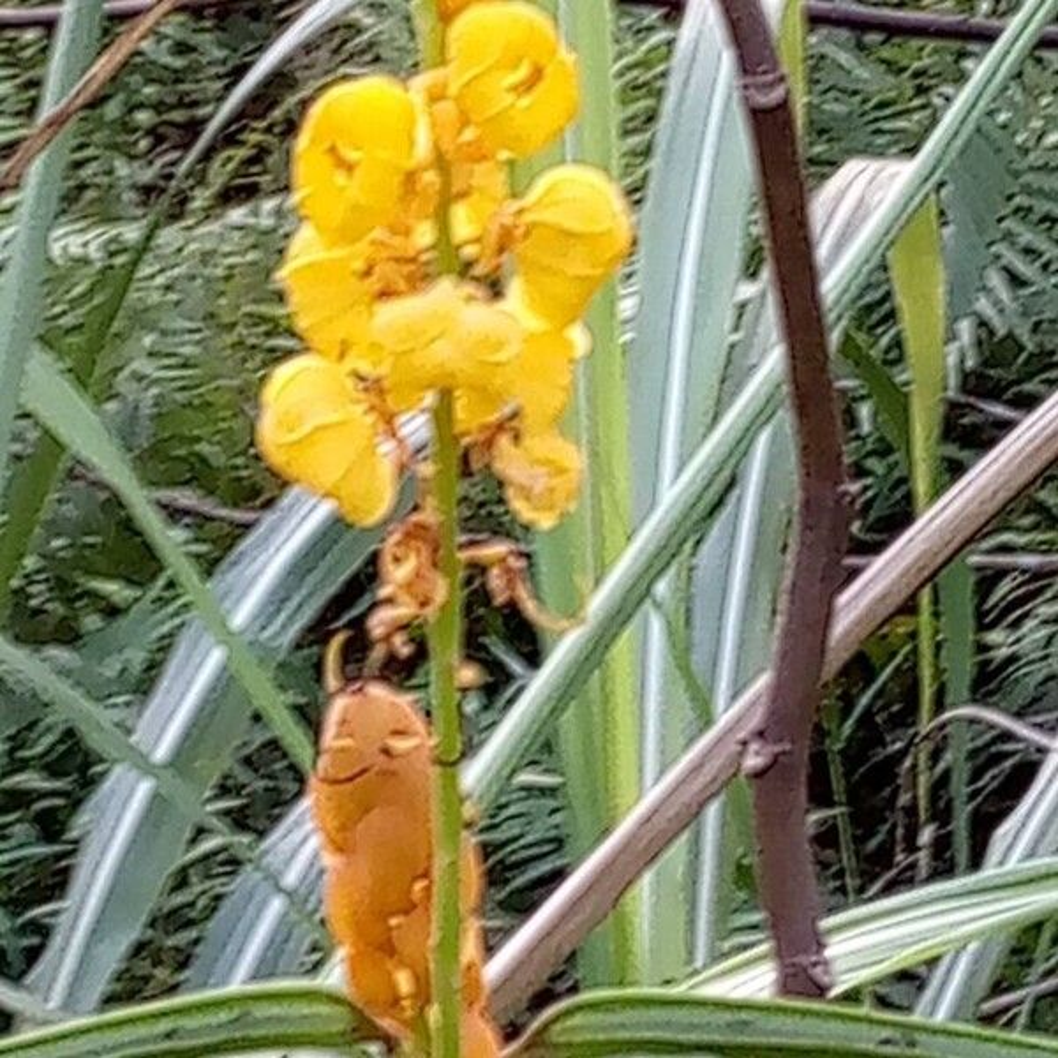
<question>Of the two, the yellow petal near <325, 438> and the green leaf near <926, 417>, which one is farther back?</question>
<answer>the green leaf</answer>
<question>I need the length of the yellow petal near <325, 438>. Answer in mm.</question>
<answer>22 millimetres</answer>
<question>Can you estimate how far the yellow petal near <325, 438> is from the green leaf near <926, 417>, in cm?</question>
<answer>32.1 centimetres</answer>
